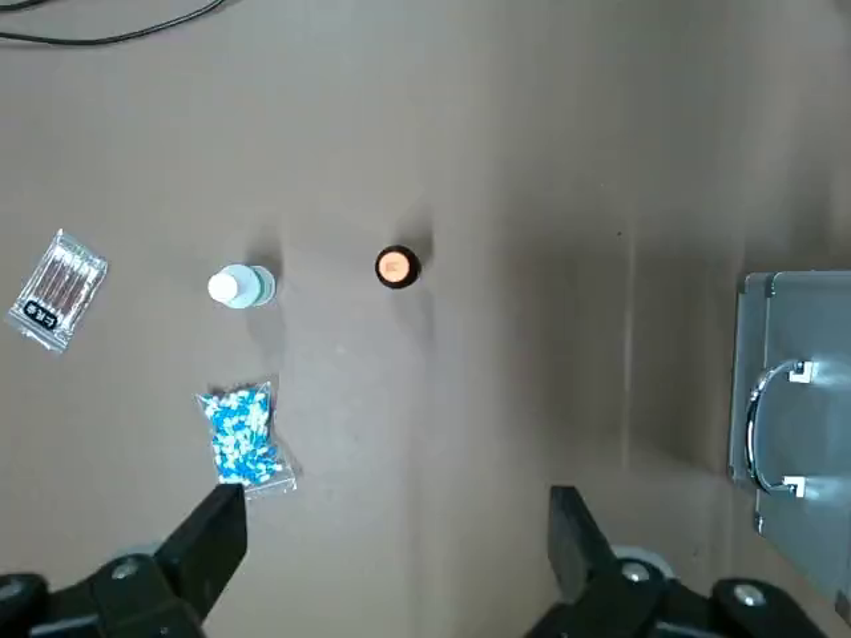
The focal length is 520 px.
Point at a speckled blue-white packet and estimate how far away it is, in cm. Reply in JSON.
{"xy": [249, 436], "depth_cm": 61.6}
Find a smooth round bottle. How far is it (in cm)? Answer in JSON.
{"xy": [242, 287], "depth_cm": 52.7}
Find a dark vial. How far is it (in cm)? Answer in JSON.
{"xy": [396, 269], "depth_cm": 51.0}
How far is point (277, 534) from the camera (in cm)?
63.5
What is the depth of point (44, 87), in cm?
59.0
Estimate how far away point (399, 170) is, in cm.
58.9
